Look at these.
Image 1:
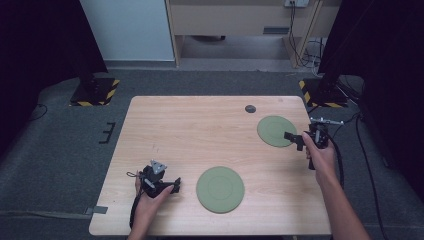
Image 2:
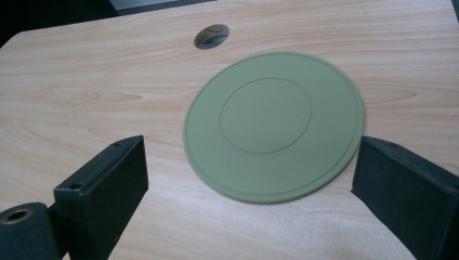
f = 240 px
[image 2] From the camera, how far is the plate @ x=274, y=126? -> 20.2 cm
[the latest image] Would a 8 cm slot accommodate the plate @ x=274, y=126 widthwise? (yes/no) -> no
